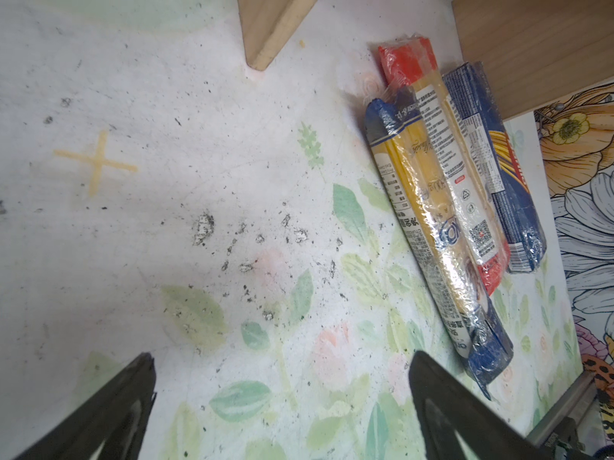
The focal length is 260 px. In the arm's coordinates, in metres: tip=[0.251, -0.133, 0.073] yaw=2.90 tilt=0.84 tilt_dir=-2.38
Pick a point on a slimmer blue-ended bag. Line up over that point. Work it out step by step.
Slimmer blue-ended bag: pixel (439, 255)
Where the gripper would land: (223, 339)
Offset right in the picture ~ 0.191 m
Offset up in the picture ~ 0.052 m
Picture right, in the arm's axes = (cos(yaw), sin(yaw)) = (cos(2.90), sin(2.90)) = (-0.971, 0.239)
Picture up, in the arm's axes = (-sin(yaw), cos(yaw)) = (-0.239, -0.971)
Move = offset right * picture right + offset up * picture up = 0.191 * (-0.971, 0.239) + 0.052 * (-0.239, -0.971) = (-0.198, -0.005) m
Goal = tip + move = (0.251, -0.133) + (-0.198, -0.005) = (0.053, -0.138) m
Length of the move = sqrt((-0.198)**2 + (-0.005)**2) = 0.198 m
Lined up before the move (within 0.02 m)? 0.198 >= 0.02, so no
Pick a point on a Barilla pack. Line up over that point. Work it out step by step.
Barilla pack: pixel (499, 171)
Where the gripper would land: (223, 339)
Offset right in the picture ~ 0.341 m
Offset up in the picture ~ 0.159 m
Picture right, in the arm's axes = (cos(yaw), sin(yaw)) = (cos(2.90), sin(2.90)) = (-0.971, 0.239)
Picture up, in the arm's axes = (-sin(yaw), cos(yaw)) = (-0.239, -0.971)
Move = offset right * picture right + offset up * picture up = 0.341 * (-0.971, 0.239) + 0.159 * (-0.239, -0.971) = (-0.369, -0.073) m
Goal = tip + move = (0.251, -0.133) + (-0.369, -0.073) = (-0.118, -0.206) m
Length of the move = sqrt((-0.369)**2 + (-0.073)**2) = 0.376 m
Lined up before the move (within 0.02 m)? 0.376 >= 0.02, so no
